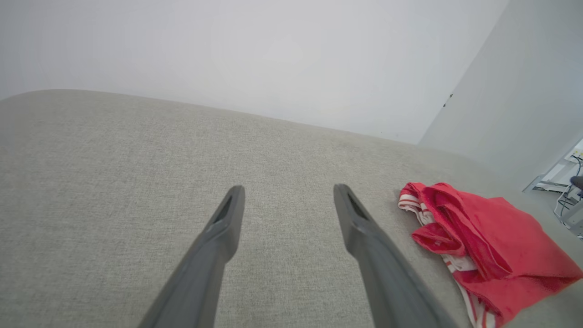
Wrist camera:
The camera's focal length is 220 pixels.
* **proximity winner the garment near (483, 246) vs the spot at (370, 58):** The garment near (483, 246).
* **the spot at (473, 214) range from camera:** 10.6 inches.
* **the spot at (535, 75) depth beyond the spot at (74, 286):** 23.1 inches.
* **measured depth of the spot at (528, 225):** 10.9 inches.
